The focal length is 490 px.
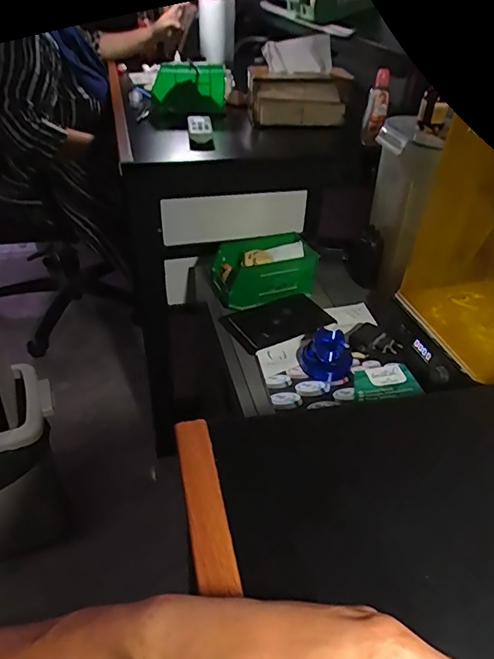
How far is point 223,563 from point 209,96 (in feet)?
3.102

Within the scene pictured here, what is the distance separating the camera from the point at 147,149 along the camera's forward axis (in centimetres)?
89.5

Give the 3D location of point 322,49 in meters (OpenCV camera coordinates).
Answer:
(0.147, -0.549, 0.962)

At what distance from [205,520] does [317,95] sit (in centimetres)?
93.2

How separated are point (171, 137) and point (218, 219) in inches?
6.88

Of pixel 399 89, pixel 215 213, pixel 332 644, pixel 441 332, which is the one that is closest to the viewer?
pixel 332 644

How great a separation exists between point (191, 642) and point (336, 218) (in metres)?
0.893

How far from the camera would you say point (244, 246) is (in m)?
0.852

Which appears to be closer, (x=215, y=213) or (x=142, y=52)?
(x=215, y=213)

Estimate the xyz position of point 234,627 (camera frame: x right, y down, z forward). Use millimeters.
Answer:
(-5, 122, 202)

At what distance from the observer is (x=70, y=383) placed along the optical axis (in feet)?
4.935

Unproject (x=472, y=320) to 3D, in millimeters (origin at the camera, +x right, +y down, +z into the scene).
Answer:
(303, -12, 661)

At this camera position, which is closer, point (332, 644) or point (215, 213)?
point (332, 644)

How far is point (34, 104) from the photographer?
1.004 m

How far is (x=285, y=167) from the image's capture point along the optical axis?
932mm

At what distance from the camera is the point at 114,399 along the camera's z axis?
1.435 meters

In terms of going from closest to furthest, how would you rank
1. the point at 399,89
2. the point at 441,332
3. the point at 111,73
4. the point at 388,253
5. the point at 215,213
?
the point at 441,332
the point at 388,253
the point at 215,213
the point at 399,89
the point at 111,73

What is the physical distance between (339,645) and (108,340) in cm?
152.4

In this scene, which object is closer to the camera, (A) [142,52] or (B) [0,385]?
(B) [0,385]

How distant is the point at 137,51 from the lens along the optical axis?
4.359ft

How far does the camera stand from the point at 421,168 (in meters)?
0.733

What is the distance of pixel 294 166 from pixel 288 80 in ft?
0.609

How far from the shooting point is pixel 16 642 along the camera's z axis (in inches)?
9.19
